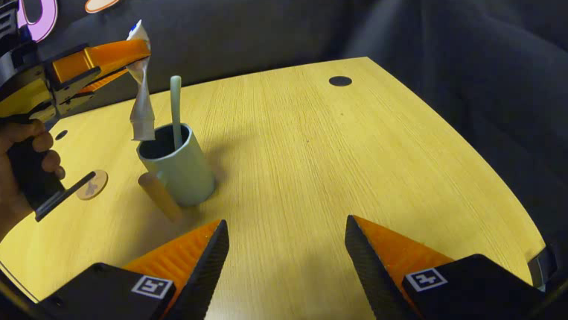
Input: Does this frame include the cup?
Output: yep
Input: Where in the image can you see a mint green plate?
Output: The camera can't see the mint green plate from here.
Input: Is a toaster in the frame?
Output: nope
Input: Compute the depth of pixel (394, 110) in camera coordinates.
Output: In this image, the depth of pixel (394, 110) is roughly 15.7 inches.
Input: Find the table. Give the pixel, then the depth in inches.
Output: (327, 147), 13.9 inches
